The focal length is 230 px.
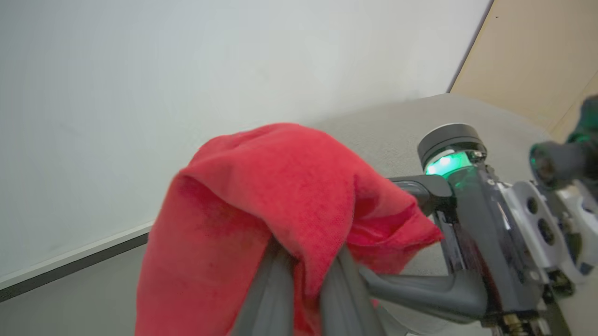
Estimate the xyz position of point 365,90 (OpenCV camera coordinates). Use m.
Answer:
(0.266, -0.351, 0.915)

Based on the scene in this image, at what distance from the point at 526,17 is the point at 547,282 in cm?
161.7

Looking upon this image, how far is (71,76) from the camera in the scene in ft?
1.211

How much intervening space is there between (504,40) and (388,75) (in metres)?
0.767

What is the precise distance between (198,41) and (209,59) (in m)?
0.040

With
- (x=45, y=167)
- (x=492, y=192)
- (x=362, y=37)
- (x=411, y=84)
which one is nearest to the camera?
(x=492, y=192)

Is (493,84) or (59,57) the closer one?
(59,57)

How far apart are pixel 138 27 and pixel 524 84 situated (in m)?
1.628

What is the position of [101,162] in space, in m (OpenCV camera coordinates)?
(-0.415, -0.033, 0.466)

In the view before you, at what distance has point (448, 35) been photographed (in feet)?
3.607

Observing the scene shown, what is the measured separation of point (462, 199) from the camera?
0.427 feet

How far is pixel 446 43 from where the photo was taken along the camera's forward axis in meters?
1.131

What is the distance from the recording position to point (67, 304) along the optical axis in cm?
50.6

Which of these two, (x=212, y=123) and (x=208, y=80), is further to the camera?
(x=212, y=123)

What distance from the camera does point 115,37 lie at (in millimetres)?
380

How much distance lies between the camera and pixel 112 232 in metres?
0.560

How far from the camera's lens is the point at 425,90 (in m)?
1.268

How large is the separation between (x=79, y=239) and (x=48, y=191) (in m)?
0.149

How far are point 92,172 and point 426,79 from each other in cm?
142.8

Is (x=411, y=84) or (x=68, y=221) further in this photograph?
(x=411, y=84)

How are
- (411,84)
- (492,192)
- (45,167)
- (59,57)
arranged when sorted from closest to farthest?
(492,192) → (59,57) → (45,167) → (411,84)

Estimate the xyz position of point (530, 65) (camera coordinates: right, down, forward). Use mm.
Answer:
(1168, -573, 1093)

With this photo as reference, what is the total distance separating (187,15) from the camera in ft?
1.409
